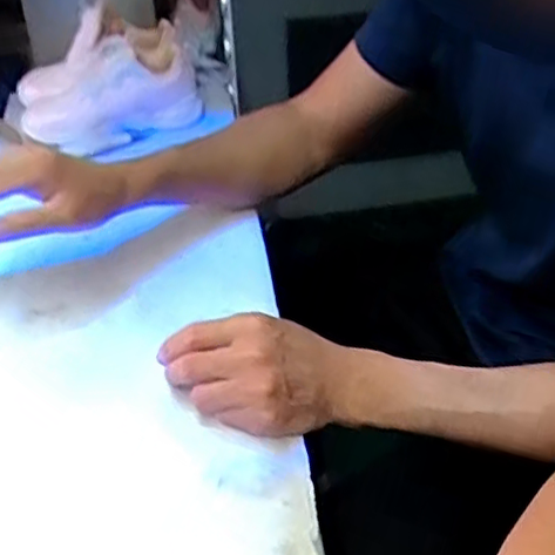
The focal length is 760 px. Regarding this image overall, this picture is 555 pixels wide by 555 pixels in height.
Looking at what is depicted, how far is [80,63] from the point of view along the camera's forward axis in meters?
0.922

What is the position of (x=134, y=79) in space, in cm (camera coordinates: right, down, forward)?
(-16.7, -23.0, 89.0)

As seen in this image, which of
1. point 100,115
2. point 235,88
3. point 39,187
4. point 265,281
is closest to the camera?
point 39,187

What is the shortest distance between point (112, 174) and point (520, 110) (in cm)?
32.6

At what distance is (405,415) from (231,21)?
1247 millimetres

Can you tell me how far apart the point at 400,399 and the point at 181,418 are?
163 millimetres

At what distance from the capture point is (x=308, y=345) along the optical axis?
55.2 cm

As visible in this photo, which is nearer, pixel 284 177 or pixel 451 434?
pixel 451 434

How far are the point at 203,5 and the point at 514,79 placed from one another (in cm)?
62.5

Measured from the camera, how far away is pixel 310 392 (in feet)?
1.762

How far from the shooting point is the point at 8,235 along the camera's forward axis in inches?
22.70

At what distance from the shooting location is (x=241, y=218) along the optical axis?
73.5cm

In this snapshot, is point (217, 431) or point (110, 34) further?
point (110, 34)

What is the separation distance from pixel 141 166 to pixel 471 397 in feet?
1.134

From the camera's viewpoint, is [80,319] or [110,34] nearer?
[80,319]

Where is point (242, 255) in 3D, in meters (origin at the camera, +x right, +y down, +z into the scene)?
(-0.033, -0.021, 0.710)

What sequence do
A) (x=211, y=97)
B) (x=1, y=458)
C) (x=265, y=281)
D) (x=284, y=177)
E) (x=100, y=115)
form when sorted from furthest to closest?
(x=211, y=97)
(x=100, y=115)
(x=284, y=177)
(x=265, y=281)
(x=1, y=458)

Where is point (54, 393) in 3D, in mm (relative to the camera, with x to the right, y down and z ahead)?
(-174, 91, 588)

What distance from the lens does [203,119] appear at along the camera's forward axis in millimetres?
948

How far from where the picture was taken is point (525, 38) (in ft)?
2.194

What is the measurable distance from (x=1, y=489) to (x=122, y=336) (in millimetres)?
170

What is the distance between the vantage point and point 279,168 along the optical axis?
2.572 ft

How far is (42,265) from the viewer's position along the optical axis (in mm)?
724
